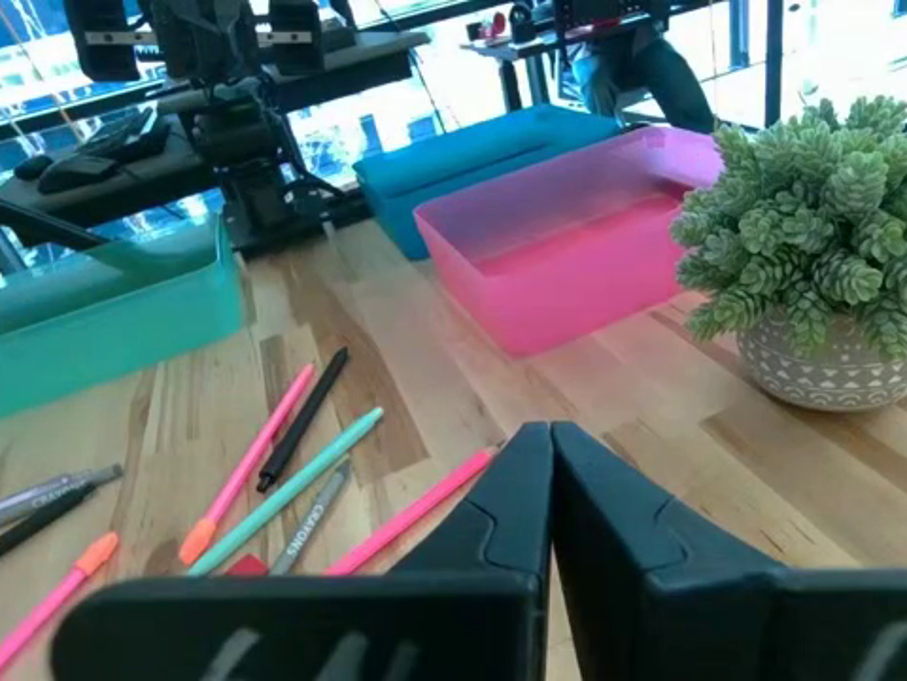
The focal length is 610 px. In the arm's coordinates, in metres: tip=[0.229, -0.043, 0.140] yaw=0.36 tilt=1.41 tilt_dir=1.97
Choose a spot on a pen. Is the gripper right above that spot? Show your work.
Pen: pixel (282, 454)
Spot straight below the gripper: below the picture
Gap right in the picture: about -0.177 m
Gap up in the picture: about 0.205 m
Picture right, in the arm's axes = (cos(yaw), sin(yaw)) = (cos(0.36), sin(0.36)) = (0.936, 0.352)
Picture up, in the arm's axes = (-sin(yaw), cos(yaw)) = (-0.352, 0.936)
Move = gap right * picture right + gap up * picture up = -0.177 * (0.936, 0.352) + 0.205 * (-0.352, 0.936) = (-0.238, 0.130) m
Goal = tip + move = (0.229, -0.043) + (-0.238, 0.130) = (-0.009, 0.087) m
Distance to move = sqrt((-0.238)^2 + 0.130^2) = 0.271 m
Lined up (within 0.02 m)? 0.271 >= 0.02, so no
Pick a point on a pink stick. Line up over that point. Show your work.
Pink stick: pixel (361, 555)
Spot straight below the gripper: below the picture
Gap right in the picture: about -0.111 m
Gap up in the picture: about 0.121 m
Picture right, in the arm's axes = (cos(yaw), sin(yaw)) = (cos(0.36), sin(0.36)) = (0.936, 0.352)
Picture up, in the arm's axes = (-sin(yaw), cos(yaw)) = (-0.352, 0.936)
Move = gap right * picture right + gap up * picture up = -0.111 * (0.936, 0.352) + 0.121 * (-0.352, 0.936) = (-0.146, 0.074) m
Goal = tip + move = (0.229, -0.043) + (-0.146, 0.074) = (0.083, 0.031) m
Distance to move = sqrt((-0.146)^2 + 0.074^2) = 0.164 m
Lined up before moving (within 0.02 m)? 0.164 >= 0.02, so no
